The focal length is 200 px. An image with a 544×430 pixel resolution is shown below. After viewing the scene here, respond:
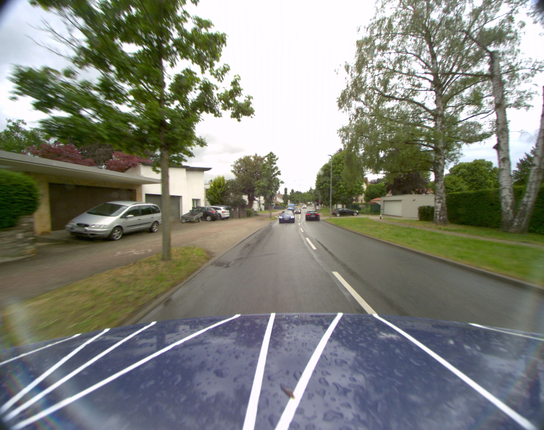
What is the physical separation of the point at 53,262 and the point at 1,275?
1248 millimetres

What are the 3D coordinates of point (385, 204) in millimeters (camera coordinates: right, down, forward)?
(19052, -1757, 33271)

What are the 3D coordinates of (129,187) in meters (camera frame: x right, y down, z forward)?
(-9.39, -1.79, 13.11)

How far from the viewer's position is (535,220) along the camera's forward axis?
1075 cm

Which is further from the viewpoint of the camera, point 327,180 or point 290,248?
point 327,180

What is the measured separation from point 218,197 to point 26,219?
92.1 ft

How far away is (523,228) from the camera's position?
949cm

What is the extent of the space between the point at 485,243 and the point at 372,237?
4084mm

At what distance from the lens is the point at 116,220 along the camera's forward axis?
357 inches

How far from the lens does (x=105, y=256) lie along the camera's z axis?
6775 mm

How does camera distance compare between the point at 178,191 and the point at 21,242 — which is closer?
the point at 21,242

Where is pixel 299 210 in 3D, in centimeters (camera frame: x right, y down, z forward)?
(756, -124, 5405)

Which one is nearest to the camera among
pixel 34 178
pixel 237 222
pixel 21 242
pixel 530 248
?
pixel 21 242

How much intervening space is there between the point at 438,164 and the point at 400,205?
1533cm

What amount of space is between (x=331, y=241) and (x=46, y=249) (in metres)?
12.2

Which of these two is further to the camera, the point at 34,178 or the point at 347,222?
the point at 347,222

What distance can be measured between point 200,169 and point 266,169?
9.81 meters

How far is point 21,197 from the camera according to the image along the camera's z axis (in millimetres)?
5624

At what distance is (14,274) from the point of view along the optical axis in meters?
4.87

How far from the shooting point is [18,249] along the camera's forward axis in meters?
5.71

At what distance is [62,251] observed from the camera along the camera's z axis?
7.50 m

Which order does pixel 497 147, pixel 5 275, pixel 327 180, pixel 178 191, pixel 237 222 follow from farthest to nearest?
pixel 327 180
pixel 237 222
pixel 178 191
pixel 497 147
pixel 5 275

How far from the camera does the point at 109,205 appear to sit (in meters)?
10.0
